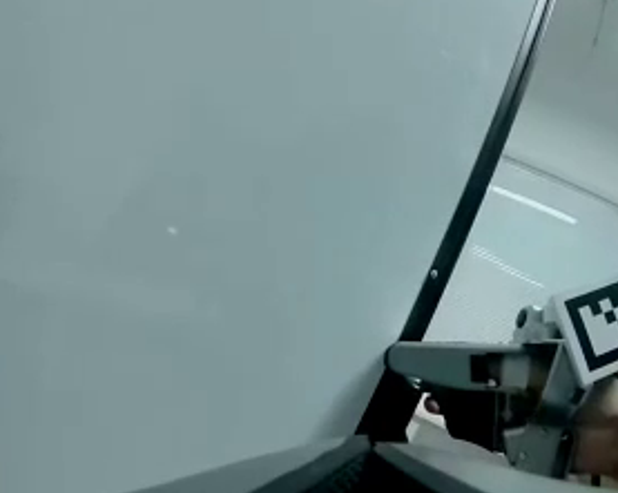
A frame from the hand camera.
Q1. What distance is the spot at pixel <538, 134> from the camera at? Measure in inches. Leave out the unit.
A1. 75.7

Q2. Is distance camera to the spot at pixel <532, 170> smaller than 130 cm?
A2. no

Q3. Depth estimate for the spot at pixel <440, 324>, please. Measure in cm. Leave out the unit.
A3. 195.3

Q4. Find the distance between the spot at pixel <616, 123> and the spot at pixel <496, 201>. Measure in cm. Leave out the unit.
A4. 111.8

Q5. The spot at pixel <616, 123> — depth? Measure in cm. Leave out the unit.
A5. 171.5

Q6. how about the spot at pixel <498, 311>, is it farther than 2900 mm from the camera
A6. no

